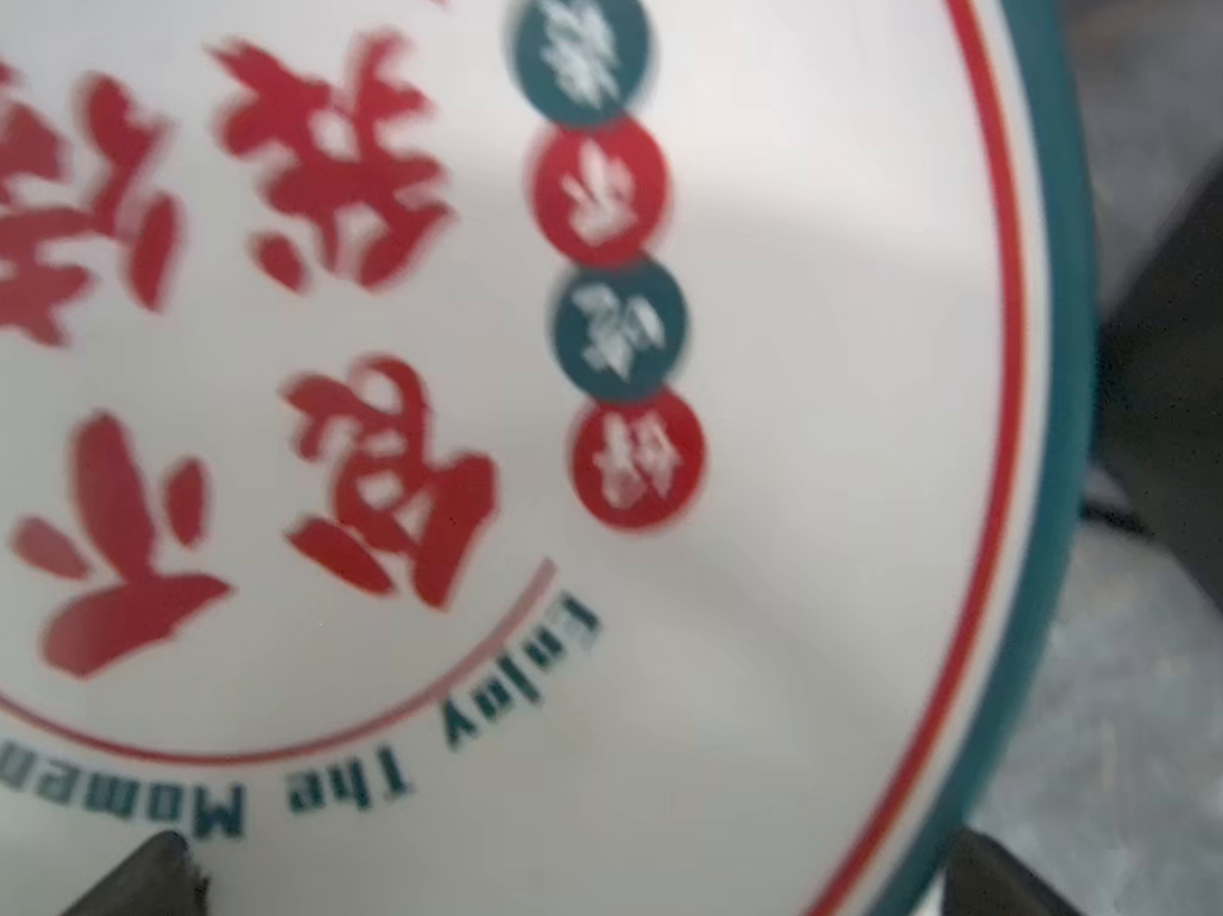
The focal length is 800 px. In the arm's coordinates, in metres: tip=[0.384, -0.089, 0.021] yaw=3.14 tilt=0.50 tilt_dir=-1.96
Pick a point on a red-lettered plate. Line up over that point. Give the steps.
Red-lettered plate: pixel (244, 309)
Where the gripper would land: (545, 806)
Error right in the picture ≈ -0.039 m
Error up in the picture ≈ 0.064 m
Picture right, in the arm's axes = (cos(yaw), sin(yaw)) = (cos(3.14), sin(3.14)) = (-1.000, 0.002)
Picture up, in the arm's axes = (-sin(yaw), cos(yaw)) = (-0.002, -1.000)
Move = error right × picture right + error up × picture up = -0.039 × (-1.000, 0.002) + 0.064 × (-0.002, -1.000) = (0.039, -0.064) m
New position = tip + move = (0.384, -0.089) + (0.039, -0.064) = (0.423, -0.153) m
Length of the move = √(0.039² + (-0.064)²) = 0.075 m
Already lined up (within 0.02 m)? 0.075 ≥ 0.02, so no
